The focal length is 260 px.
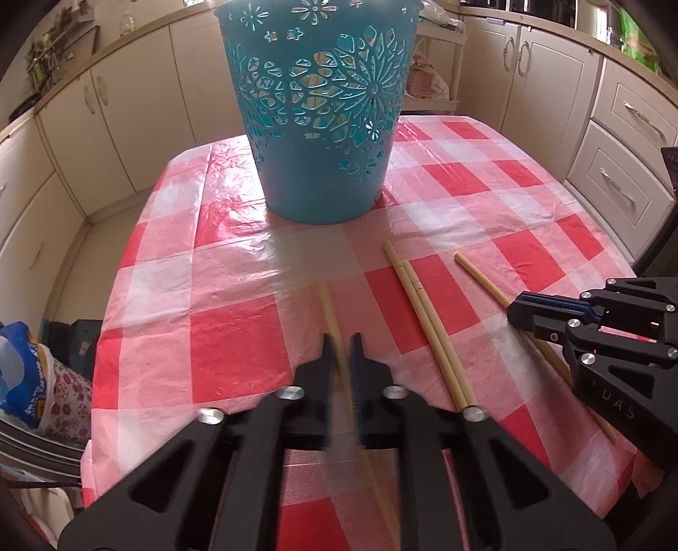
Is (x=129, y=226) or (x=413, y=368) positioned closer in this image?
(x=413, y=368)

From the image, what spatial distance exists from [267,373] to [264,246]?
8.8 cm

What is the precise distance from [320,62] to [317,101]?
2.2 cm

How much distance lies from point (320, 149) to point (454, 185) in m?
0.149

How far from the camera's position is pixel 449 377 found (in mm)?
117

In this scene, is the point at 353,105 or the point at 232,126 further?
the point at 232,126

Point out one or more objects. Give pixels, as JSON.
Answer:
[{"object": "floral bag", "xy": [69, 399]}]

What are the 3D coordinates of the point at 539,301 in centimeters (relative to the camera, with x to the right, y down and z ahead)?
(11.5, 1.5, 11.6)

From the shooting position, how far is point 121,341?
122 millimetres

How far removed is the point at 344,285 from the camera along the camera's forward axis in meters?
0.154

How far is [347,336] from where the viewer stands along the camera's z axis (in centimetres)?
13.4

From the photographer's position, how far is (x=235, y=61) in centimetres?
9.8

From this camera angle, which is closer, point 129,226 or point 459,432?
point 459,432

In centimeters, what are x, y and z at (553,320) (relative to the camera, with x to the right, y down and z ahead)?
(11.6, 2.4, 10.3)

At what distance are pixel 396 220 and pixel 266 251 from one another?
0.098 metres

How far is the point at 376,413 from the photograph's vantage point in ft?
0.237

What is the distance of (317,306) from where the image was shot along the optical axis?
0.478 ft

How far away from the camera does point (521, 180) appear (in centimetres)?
23.7
